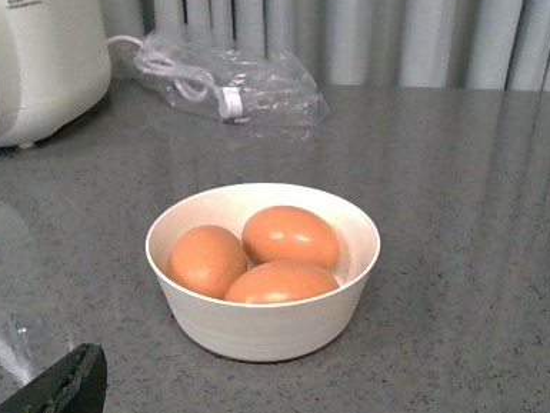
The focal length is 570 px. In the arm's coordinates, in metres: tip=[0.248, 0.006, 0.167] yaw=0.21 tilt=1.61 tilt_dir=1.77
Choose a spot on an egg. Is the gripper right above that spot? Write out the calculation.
Egg: at (282, 232)
Where the gripper would land: below the picture
Error right in the picture ≈ -0.009 m
Error up in the picture ≈ 0.198 m
Picture right, in the arm's axes = (cos(yaw), sin(yaw)) = (cos(0.21), sin(0.21)) = (0.978, 0.208)
Picture up, in the arm's axes = (-sin(yaw), cos(yaw)) = (-0.208, 0.978)
Move = error right × picture right + error up × picture up = -0.009 × (0.978, 0.208) + 0.198 × (-0.208, 0.978) = (-0.050, 0.192) m
Target = tip + move = (0.248, 0.006) + (-0.050, 0.192) = (0.198, 0.198) m
Distance to move = √((-0.050)² + 0.192²) = 0.198 m
Lined up (within 0.02 m)? 0.198 ≥ 0.02, so no
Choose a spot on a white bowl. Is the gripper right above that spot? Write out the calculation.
White bowl: at (233, 329)
Where the gripper would land: below the picture
Error right in the picture ≈ -0.031 m
Error up in the picture ≈ 0.129 m
Picture right, in the arm's axes = (cos(yaw), sin(yaw)) = (cos(0.21), sin(0.21)) = (0.978, 0.208)
Picture up, in the arm's axes = (-sin(yaw), cos(yaw)) = (-0.208, 0.978)
Move = error right × picture right + error up × picture up = -0.031 × (0.978, 0.208) + 0.129 × (-0.208, 0.978) = (-0.057, 0.120) m
Target = tip + move = (0.248, 0.006) + (-0.057, 0.120) = (0.191, 0.126) m
Distance to move = √((-0.057)² + 0.120²) = 0.133 m
Lined up (within 0.02 m)? 0.133 ≥ 0.02, so no
